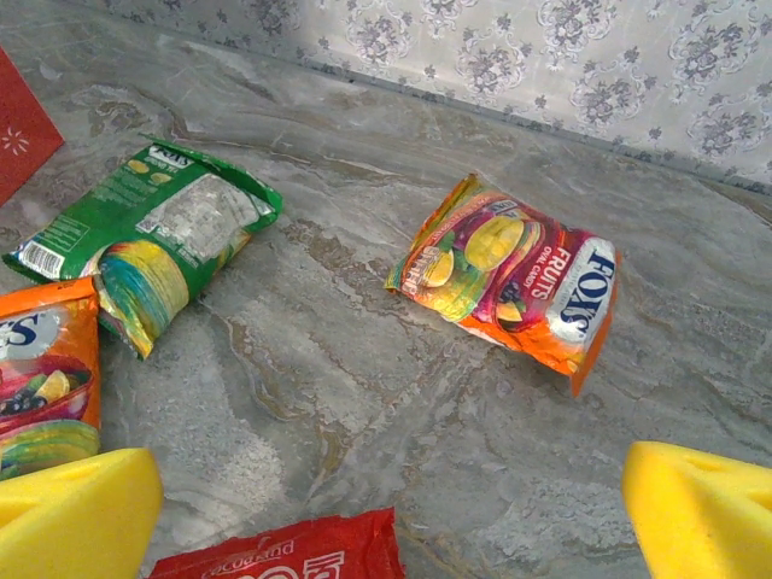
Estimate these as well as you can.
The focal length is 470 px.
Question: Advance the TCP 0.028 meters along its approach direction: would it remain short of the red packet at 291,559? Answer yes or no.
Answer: Yes.

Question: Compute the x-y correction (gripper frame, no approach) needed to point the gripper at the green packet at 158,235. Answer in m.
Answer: left by 0.150, down by 0.027

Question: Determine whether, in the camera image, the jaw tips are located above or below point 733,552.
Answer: Above.

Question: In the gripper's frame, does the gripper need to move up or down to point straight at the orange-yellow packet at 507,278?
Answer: down

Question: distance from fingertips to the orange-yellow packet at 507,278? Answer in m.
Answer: 0.251

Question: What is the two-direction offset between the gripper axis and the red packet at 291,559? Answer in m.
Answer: left by 0.043, down by 0.120

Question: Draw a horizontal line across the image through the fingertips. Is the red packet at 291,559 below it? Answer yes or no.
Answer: Yes.

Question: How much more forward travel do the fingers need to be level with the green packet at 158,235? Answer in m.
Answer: 0.224

